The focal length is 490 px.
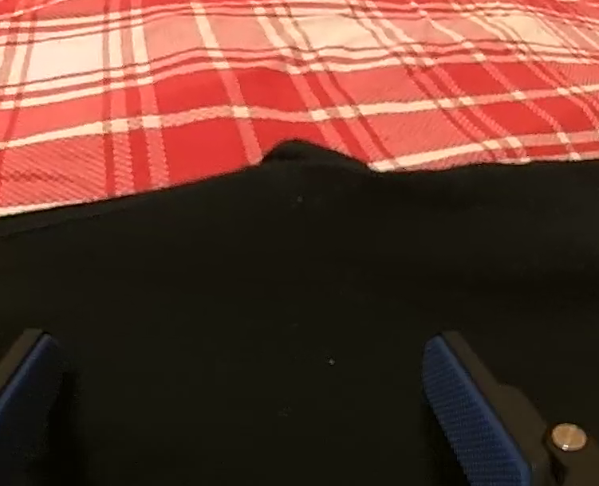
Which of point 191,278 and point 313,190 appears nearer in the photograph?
point 191,278

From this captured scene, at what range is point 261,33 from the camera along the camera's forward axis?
0.868ft

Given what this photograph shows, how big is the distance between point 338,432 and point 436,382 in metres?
0.029

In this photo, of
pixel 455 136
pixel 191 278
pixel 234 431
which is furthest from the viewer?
pixel 455 136

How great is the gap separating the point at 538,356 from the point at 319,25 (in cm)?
23.2

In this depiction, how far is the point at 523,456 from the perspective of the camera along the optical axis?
0.070m

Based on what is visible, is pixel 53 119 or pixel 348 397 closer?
pixel 348 397

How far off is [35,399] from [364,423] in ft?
0.265

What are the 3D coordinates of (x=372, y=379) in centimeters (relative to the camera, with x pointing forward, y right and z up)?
(13.0, 2.1, -3.8)

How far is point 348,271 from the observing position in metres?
0.148

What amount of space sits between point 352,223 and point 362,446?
70mm

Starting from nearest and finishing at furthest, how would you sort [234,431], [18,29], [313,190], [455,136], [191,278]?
1. [234,431]
2. [191,278]
3. [313,190]
4. [455,136]
5. [18,29]

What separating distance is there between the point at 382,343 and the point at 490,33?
270mm

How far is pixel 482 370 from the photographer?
0.313 feet

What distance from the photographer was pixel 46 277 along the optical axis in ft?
0.422

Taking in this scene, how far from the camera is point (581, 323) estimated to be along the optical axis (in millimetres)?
150

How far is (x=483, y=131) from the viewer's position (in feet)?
0.746

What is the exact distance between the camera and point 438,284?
150 millimetres

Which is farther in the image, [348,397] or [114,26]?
[114,26]

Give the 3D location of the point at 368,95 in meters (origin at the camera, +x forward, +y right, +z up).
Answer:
(0.237, 0.036, 0.074)

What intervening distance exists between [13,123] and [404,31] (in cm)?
24.1

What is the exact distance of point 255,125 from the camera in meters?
0.206

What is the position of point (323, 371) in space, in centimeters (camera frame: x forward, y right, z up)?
(13.0, 0.7, -3.5)
